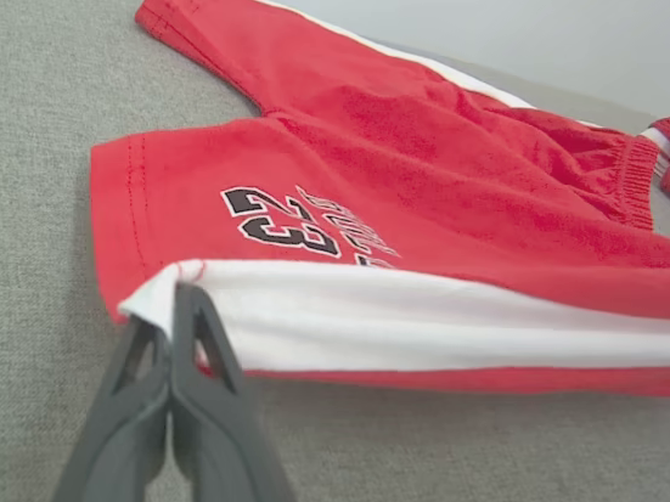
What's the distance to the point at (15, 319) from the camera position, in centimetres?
14.2 centimetres
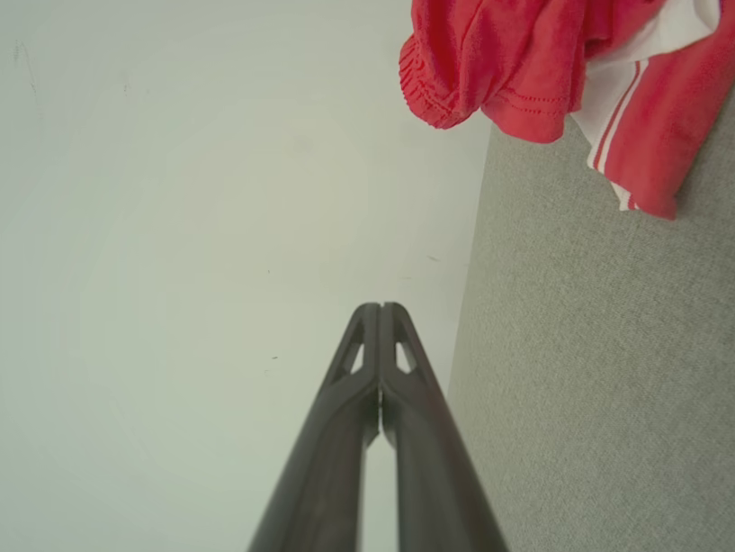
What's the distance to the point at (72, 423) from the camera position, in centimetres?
76.5 centimetres
